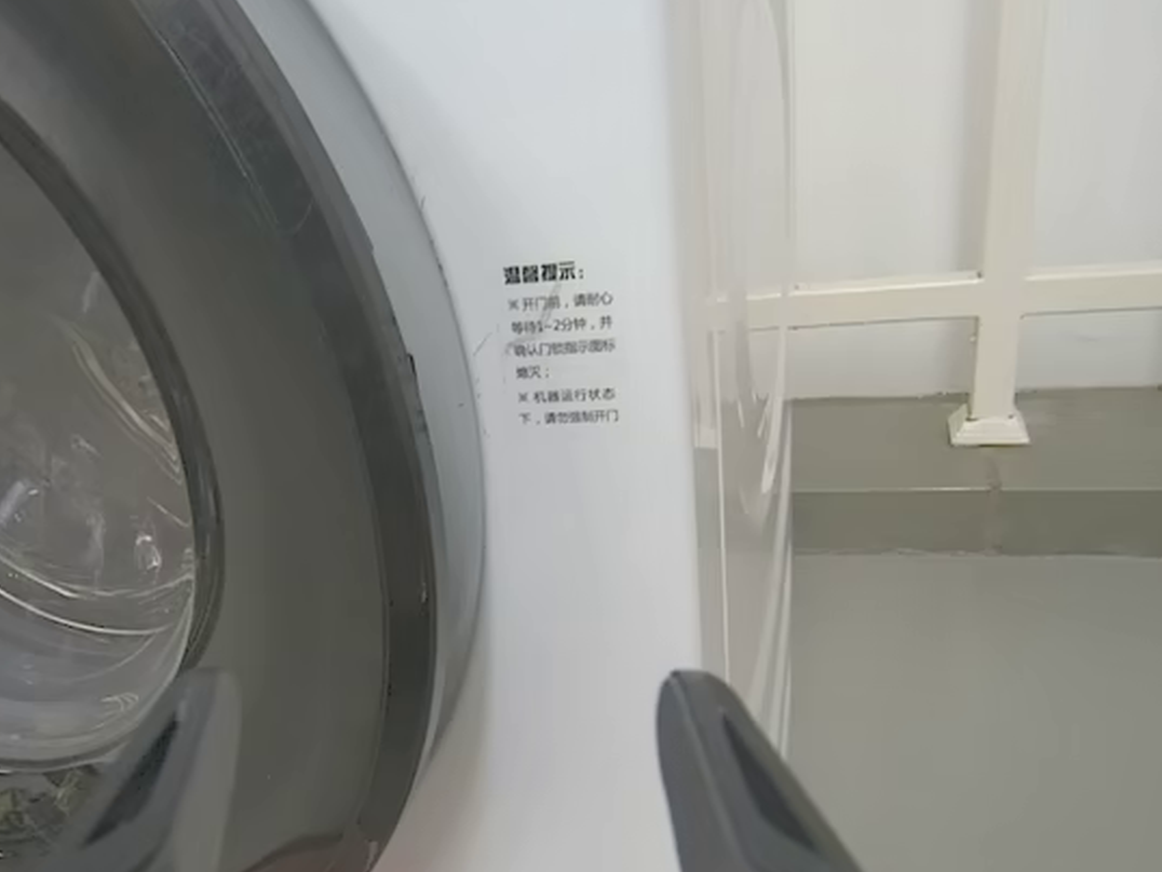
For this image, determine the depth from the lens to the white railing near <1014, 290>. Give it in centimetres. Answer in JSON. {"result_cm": 92.0}
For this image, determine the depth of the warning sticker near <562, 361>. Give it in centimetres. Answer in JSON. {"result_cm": 28.4}
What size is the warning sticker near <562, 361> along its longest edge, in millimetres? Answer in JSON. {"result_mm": 45}
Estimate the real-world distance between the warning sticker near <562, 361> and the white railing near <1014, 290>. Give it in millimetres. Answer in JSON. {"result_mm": 813}
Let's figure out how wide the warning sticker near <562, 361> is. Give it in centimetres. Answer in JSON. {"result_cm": 3.1}
